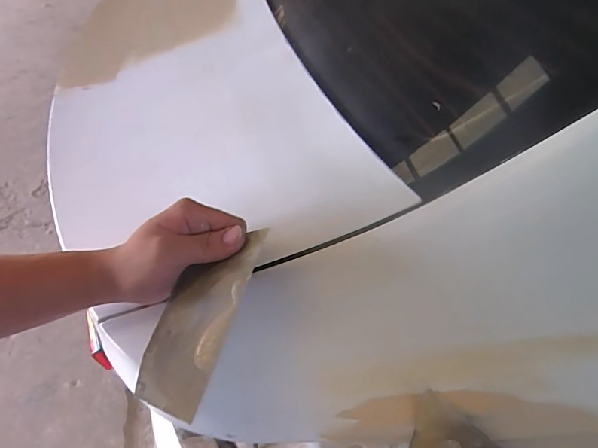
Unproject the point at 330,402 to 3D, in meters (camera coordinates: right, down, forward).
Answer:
(0.025, 0.144, 0.344)

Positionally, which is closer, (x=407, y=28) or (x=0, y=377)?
(x=407, y=28)

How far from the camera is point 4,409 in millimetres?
1456

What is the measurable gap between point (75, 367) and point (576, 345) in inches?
63.31

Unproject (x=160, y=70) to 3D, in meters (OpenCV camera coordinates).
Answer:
(-0.209, -0.231, 0.638)

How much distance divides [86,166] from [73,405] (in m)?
1.184

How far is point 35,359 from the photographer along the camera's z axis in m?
1.547

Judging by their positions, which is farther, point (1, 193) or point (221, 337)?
point (1, 193)

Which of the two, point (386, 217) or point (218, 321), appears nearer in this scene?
point (218, 321)

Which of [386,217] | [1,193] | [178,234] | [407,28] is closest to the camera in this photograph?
[178,234]

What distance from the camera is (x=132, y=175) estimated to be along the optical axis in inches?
24.07

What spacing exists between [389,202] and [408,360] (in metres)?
0.134

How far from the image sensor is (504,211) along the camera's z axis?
0.343m

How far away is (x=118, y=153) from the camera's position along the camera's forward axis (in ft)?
1.965

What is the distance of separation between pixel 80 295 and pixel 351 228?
0.240 meters

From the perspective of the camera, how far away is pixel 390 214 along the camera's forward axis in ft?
1.234

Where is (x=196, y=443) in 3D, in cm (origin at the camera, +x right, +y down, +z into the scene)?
(-12.9, 27.5, 53.4)

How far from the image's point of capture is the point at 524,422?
13.16 inches

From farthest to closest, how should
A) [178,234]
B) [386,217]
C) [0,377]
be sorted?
[0,377] → [386,217] → [178,234]

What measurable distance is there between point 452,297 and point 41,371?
163.3cm

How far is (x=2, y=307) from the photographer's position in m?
0.351

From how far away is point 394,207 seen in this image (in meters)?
0.377

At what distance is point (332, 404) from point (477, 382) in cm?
11.6
